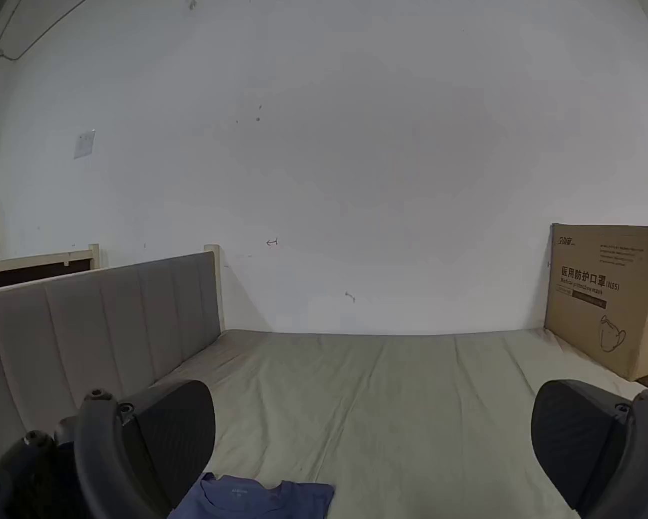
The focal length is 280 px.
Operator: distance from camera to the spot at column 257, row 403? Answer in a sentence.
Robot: I'd say 67.6 cm.
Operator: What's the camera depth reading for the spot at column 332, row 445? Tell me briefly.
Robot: Looks like 52.0 cm.
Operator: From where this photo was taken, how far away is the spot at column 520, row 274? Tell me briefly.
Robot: 103.5 cm from the camera.
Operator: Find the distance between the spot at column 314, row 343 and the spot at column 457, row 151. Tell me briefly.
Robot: Close to 97.1 cm.
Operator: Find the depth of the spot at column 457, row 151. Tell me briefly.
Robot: Estimated at 102.4 cm.
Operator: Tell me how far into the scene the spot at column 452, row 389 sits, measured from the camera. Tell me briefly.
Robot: Approximately 68.1 cm.
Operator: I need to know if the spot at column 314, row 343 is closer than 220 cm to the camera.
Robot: Yep.
